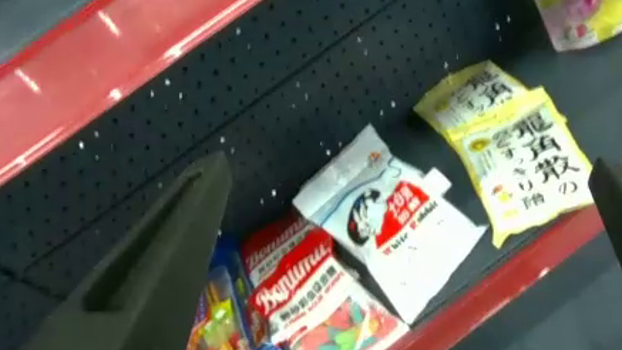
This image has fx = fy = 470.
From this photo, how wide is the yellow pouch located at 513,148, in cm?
about 12.4 cm
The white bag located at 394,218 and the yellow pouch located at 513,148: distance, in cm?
about 16.6 cm
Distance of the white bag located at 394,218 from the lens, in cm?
about 55.7 cm
